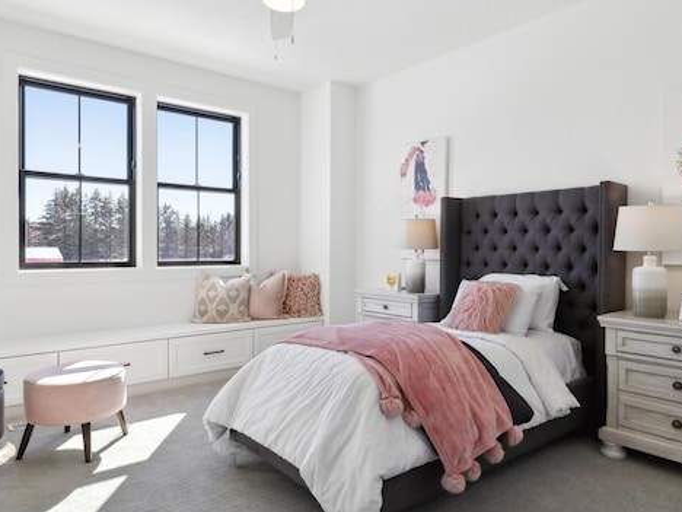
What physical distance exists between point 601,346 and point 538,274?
650 mm

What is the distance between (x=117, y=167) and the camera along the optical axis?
431 cm

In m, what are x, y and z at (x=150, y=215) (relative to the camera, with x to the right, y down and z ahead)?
(-1.66, -0.36, 4.36)

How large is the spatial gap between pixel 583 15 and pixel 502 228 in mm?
1504

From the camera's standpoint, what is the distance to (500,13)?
3452 millimetres

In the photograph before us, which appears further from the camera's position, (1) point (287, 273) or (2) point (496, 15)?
(1) point (287, 273)

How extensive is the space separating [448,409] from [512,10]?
276 centimetres

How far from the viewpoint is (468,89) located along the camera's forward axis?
4.04 metres

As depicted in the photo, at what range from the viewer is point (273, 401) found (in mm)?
2364

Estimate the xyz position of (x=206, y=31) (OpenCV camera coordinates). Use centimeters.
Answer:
(-102, -170, 377)

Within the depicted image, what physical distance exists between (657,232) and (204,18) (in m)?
3.21

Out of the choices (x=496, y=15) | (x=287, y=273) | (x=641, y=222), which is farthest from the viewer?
(x=287, y=273)

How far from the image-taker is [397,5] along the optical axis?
10.9 ft

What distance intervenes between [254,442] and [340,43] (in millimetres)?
3038

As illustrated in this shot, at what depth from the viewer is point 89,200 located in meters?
4.16

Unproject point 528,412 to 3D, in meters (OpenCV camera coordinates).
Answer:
(0.91, 0.75, 2.42)

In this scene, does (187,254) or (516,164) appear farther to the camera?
(187,254)

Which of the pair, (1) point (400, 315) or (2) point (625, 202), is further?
(1) point (400, 315)

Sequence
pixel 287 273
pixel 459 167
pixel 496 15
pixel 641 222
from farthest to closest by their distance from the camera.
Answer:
pixel 287 273, pixel 459 167, pixel 496 15, pixel 641 222

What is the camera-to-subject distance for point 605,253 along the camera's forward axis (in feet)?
9.72

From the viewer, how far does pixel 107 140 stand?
14.0ft

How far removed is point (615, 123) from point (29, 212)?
4259 mm

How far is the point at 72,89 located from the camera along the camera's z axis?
13.4ft
